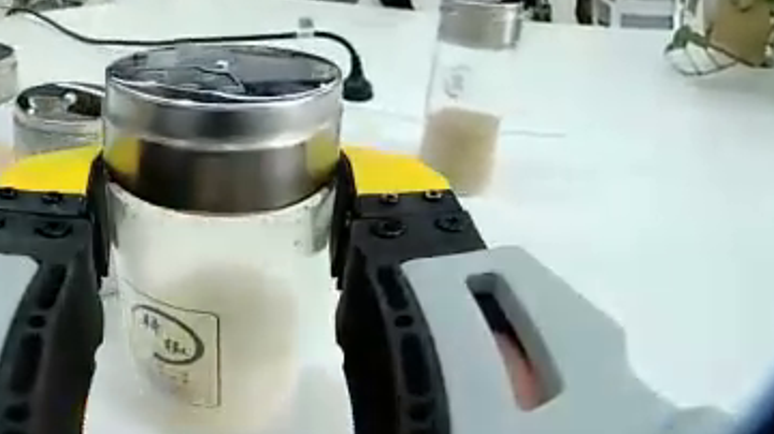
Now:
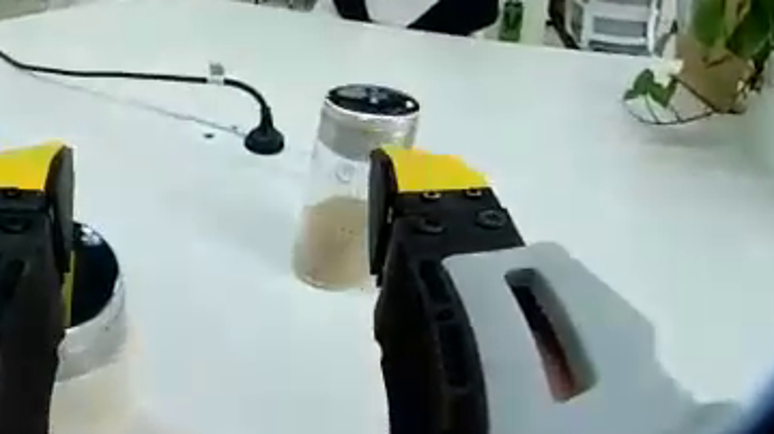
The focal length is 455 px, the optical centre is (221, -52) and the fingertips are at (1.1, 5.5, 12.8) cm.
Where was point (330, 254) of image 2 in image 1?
[461, 146]
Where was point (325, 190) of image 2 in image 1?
[439, 101]
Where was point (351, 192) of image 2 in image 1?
[460, 104]
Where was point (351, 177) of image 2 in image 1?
[459, 91]
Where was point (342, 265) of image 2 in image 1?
[470, 164]
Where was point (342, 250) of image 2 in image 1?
[474, 143]
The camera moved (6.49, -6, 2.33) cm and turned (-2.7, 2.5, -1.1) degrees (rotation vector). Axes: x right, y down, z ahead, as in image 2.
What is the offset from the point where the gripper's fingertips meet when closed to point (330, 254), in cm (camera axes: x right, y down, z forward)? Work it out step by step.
Match in image 1: (461, 146)
Lens distortion: too large to triangulate
Depth by eye ~ 21.1 cm
Right of the camera ~ 6.2 cm
Down from the camera ~ 17.5 cm
From the fingertips = (right, down, depth) - fingertips = (6.2, 17.5, 21.1) - (1.1, 5.5, 12.8) = (5.1, 12.0, 8.3) cm
Is that point where the fingertips would close? no
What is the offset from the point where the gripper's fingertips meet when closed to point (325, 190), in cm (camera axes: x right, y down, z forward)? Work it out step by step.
Match in image 1: (439, 101)
Lens distortion: too large to triangulate
Depth by eye ~ 21.8 cm
Right of the camera ~ 5.7 cm
Down from the camera ~ 13.2 cm
From the fingertips = (right, down, depth) - fingertips = (5.7, 13.2, 21.8) - (1.1, 5.5, 12.8) = (4.6, 7.7, 9.0) cm
Is that point where the fingertips would close? no
